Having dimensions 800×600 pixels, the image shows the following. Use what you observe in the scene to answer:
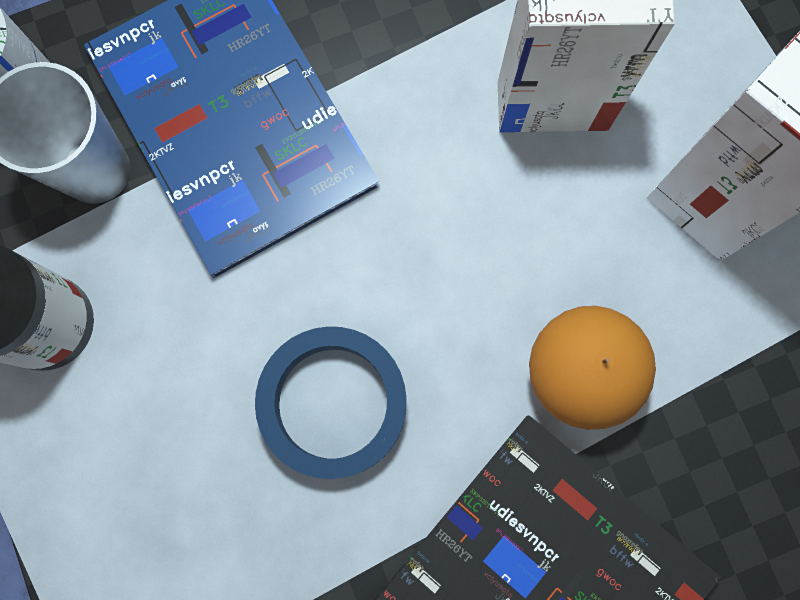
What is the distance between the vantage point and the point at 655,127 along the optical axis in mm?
658

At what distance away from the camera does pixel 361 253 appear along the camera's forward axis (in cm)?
64.4

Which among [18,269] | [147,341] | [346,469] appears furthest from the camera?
[147,341]

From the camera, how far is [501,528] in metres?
0.596

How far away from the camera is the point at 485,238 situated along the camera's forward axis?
2.116 feet

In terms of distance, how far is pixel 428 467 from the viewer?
2.026ft

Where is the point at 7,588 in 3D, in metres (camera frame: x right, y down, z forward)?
(-0.570, 0.419, 1.295)

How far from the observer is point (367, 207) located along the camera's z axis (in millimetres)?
650

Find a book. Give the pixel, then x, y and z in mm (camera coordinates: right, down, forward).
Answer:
(231, 123), at (-123, -128, 648)

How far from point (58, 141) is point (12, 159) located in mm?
71

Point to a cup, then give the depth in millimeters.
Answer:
[56, 130], 627 millimeters

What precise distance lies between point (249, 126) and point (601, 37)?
26.5cm

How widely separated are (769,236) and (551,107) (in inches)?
7.36

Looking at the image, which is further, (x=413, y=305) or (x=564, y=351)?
(x=413, y=305)

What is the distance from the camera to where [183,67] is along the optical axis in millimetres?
656

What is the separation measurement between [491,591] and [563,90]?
0.333 meters

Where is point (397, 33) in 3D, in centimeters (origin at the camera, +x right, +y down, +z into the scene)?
(-0.2, -20.1, 67.3)

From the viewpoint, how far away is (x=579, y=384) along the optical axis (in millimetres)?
555

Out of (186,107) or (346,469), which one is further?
(186,107)
